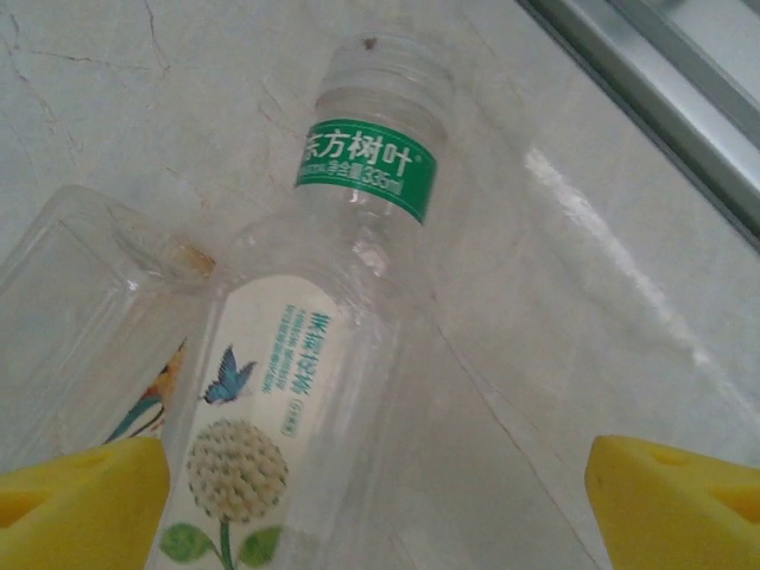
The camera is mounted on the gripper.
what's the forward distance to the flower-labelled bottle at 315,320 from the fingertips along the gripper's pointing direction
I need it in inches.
Moving straight along its axis, the tool tip reaches the level of the flower-labelled bottle at 315,320 after 0.9 inches.
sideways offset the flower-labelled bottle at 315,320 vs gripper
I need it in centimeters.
With respect to the gripper tips, the lateral displacement of the flower-labelled bottle at 315,320 is 1.4 centimeters left.
